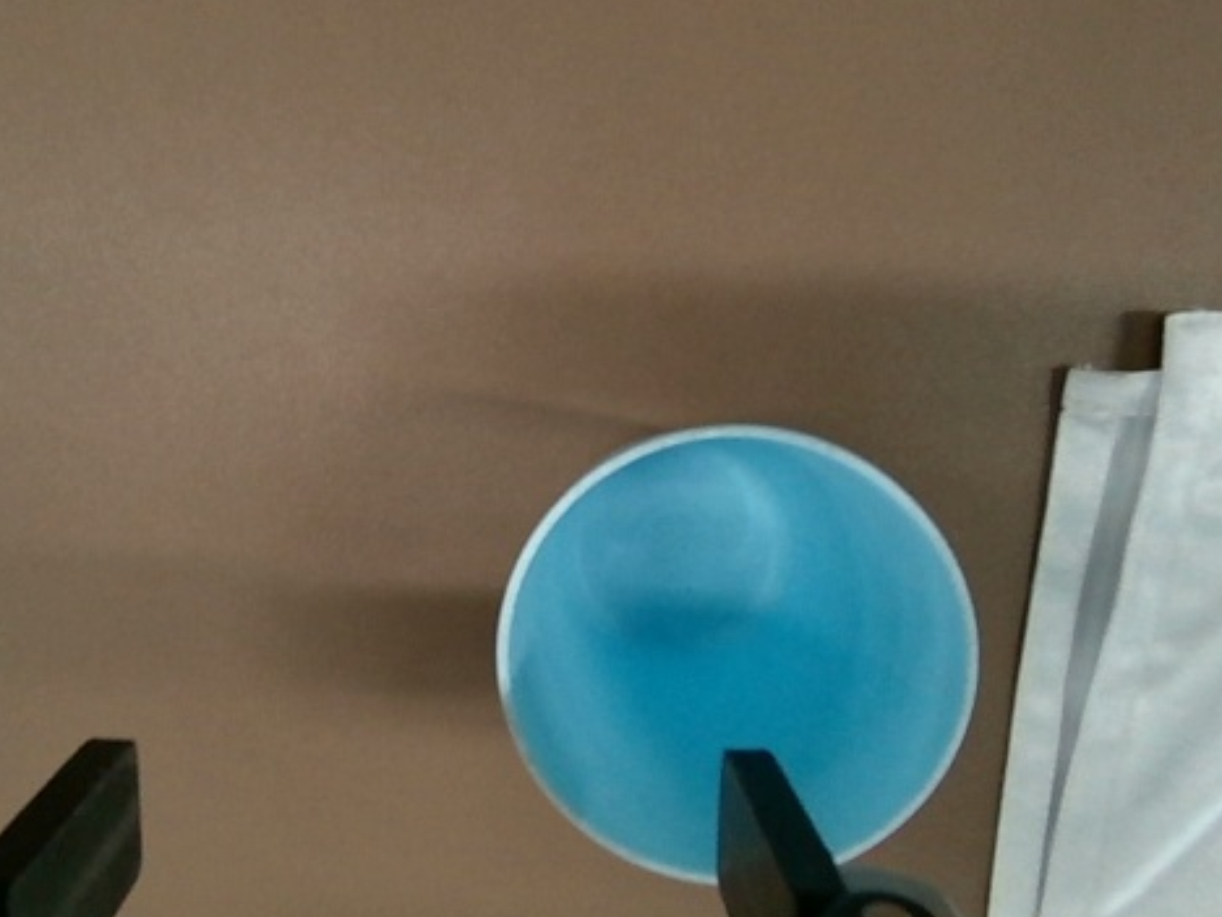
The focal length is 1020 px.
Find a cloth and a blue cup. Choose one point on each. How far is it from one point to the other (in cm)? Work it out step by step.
Cloth: pixel (1160, 787), depth: about 24.1 cm
Blue cup: pixel (737, 586), depth: about 24.4 cm
Difference across the image: about 11.3 cm
Depth difference = 24.4 - 24.1 = 0.3 cm
Straight-line distance = sqrt(difference across the image^2 + depth difference^2) = sqrt(11.3^2 + 0.3^2) = 11.3 cm
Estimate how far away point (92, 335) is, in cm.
25.1
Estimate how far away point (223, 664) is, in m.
0.255
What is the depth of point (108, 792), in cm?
14.0
